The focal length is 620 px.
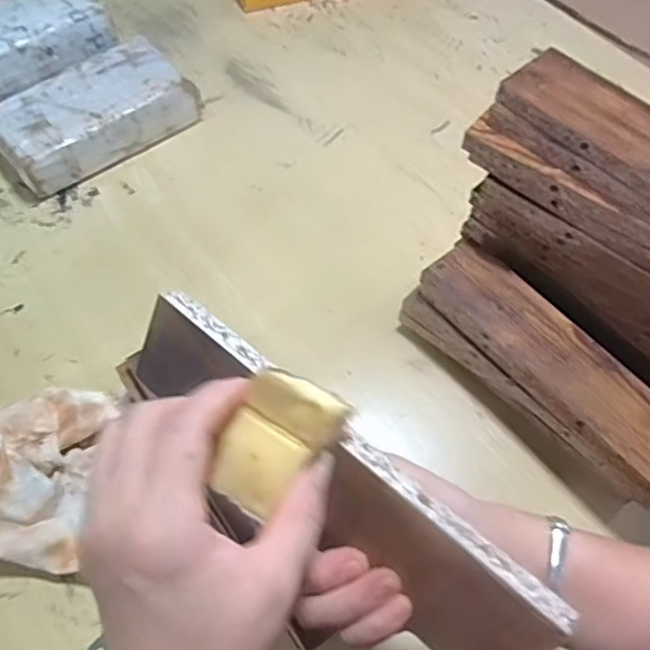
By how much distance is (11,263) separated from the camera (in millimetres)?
624

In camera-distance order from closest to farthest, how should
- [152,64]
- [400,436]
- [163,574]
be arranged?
[163,574] < [400,436] < [152,64]

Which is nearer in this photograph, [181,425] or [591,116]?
[181,425]

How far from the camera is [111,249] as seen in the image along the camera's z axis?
0.631m

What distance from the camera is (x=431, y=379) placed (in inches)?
22.51

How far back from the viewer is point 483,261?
0.525 meters

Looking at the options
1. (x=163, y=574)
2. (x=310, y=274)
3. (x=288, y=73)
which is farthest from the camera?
(x=288, y=73)

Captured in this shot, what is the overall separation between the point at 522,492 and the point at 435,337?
152 mm

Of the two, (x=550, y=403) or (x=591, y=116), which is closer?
(x=591, y=116)

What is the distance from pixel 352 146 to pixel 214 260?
237 mm

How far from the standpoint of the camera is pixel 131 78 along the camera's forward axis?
0.683 m

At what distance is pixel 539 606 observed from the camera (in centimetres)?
25.3

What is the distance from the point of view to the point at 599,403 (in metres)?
0.466

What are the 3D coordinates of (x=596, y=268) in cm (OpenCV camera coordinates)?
(20.2, -4.2, 46.2)

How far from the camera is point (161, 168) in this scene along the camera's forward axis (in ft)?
2.275

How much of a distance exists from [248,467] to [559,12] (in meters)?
0.846

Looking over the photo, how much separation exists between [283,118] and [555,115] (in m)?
0.393

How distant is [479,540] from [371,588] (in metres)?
0.056

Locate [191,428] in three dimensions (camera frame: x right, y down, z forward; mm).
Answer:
(-52, 40, 238)

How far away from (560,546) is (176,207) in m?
0.504

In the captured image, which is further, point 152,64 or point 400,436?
point 152,64

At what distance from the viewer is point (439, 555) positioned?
268 millimetres

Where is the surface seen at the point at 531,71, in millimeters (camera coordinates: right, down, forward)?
(147, -181, 445)
